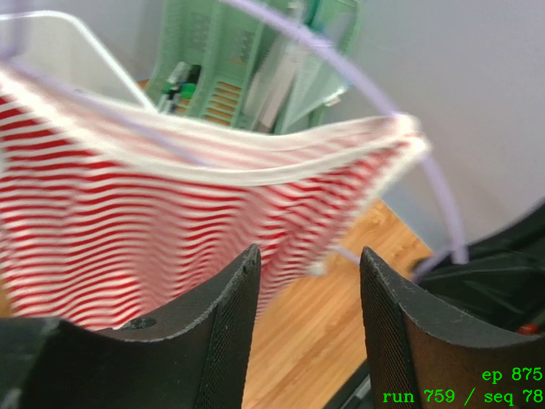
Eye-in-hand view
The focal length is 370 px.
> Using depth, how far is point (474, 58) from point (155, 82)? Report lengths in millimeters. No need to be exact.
Approx. 606 millimeters.
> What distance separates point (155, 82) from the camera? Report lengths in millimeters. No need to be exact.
Approx. 784 millimeters.
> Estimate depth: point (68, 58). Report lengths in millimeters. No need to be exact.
Approx. 657 millimeters.
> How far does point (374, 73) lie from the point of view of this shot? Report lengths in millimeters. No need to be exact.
Approx. 711 millimeters.
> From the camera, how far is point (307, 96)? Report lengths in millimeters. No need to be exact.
Approx. 687 millimeters.
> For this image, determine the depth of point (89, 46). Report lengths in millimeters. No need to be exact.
Approx. 599 millimeters.
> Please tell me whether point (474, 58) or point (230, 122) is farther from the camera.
Point (230, 122).
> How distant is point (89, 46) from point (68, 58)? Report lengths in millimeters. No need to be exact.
Approx. 83 millimeters.
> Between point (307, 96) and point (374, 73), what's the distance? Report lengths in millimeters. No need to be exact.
Approx. 148 millimeters.
